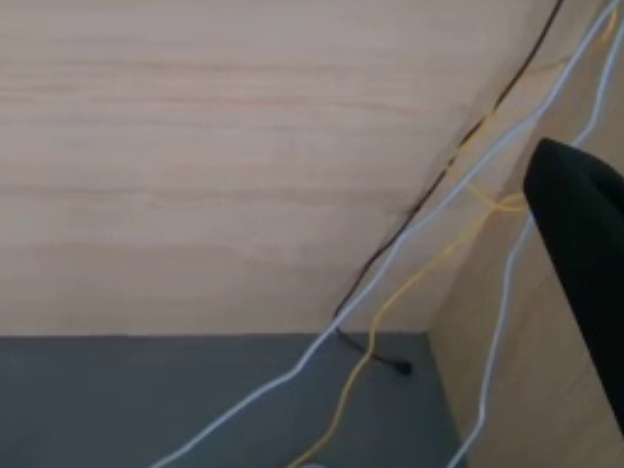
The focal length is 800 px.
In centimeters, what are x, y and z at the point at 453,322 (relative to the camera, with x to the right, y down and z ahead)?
(19.8, 13.0, 122.8)

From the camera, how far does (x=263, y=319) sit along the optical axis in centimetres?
123.7

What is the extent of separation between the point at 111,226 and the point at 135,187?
3.14 inches

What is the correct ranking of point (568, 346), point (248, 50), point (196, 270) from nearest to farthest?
point (248, 50) → point (568, 346) → point (196, 270)

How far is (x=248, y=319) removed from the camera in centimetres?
123.0

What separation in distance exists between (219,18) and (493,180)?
1.436ft

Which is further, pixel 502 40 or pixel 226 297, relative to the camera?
pixel 226 297

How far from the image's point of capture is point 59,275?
106.5 centimetres

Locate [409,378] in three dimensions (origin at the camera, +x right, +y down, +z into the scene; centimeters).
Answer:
(13.9, 22.1, 126.5)

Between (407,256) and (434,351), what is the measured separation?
0.205 meters

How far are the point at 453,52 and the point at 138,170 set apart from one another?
38.3 centimetres

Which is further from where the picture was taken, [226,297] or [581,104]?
[226,297]

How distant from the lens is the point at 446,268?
3.910 feet

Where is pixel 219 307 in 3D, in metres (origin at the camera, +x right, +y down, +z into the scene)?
(-0.143, 0.112, 1.189)

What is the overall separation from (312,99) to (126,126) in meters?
0.213

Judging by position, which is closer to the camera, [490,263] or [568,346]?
[568,346]

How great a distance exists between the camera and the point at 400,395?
1242mm

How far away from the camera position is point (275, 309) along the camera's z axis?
4.002 feet

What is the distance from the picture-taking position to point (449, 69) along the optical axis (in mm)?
922

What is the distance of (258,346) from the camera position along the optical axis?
124.1 centimetres

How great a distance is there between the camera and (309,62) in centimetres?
87.1

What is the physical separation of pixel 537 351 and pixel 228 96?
49.3 centimetres

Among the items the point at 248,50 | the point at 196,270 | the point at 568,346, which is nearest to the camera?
the point at 248,50
